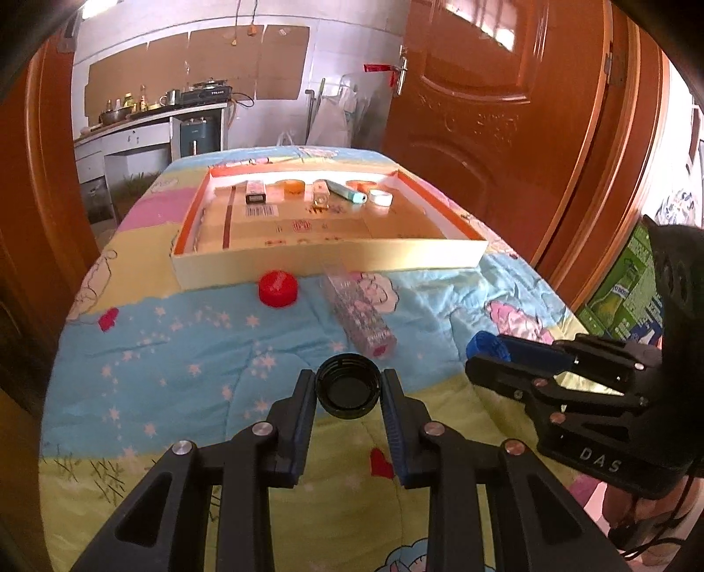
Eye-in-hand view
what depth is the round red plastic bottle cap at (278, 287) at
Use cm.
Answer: 18.8
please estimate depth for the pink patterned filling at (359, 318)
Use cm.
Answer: 17.2
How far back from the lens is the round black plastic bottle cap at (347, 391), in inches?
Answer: 4.7
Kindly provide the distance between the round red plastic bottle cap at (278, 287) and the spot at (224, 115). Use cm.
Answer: 157.8
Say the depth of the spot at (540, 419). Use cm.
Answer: 8.6
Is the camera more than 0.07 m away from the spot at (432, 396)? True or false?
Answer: True
